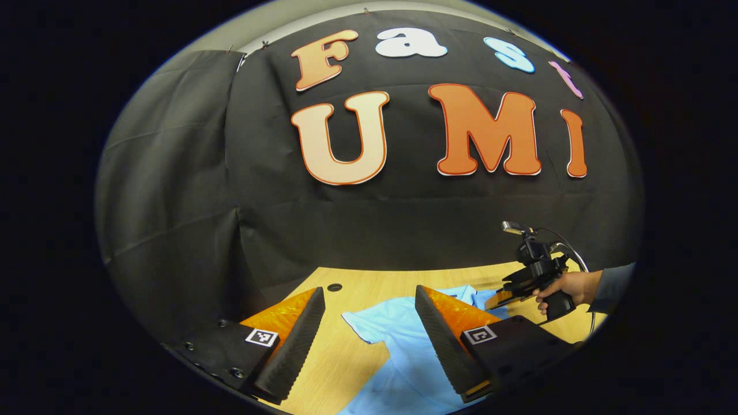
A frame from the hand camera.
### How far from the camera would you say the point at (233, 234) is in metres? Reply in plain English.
It's about 0.549m away.

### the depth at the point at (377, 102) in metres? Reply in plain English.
0.462m, roughly.

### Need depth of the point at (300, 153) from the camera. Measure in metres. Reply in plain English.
Around 0.608m.

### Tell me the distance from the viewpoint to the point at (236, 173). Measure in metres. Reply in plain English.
The camera is 0.563m from the point at (236, 173).

